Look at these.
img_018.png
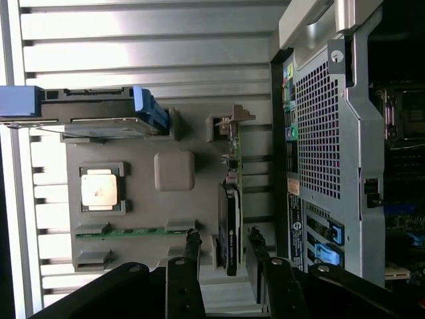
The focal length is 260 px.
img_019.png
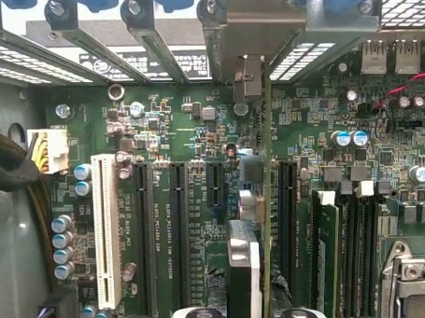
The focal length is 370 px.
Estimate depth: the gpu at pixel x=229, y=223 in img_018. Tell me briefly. About 10 in.
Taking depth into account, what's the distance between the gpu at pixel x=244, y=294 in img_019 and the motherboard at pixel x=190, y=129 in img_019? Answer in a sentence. The distance is about 4 in.
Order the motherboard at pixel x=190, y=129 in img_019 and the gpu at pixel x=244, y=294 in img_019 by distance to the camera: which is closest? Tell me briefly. Going with the gpu.
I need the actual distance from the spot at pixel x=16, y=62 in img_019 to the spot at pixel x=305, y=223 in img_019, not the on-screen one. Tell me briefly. Best guess: 6 in.
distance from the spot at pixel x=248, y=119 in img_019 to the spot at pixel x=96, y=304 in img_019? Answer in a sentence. My estimate is 5 in.
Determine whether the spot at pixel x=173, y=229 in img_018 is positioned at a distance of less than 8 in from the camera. nope
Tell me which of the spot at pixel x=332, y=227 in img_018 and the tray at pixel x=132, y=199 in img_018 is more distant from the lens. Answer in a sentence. I'd go with the tray at pixel x=132, y=199 in img_018.
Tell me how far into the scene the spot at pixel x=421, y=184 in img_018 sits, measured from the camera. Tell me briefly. Roughly 13 in from the viewpoint.
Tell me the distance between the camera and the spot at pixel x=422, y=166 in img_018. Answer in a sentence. It's 13 in away.
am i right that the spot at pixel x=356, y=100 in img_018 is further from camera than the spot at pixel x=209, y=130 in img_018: nope
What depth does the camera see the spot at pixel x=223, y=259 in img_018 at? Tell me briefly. 11 in.
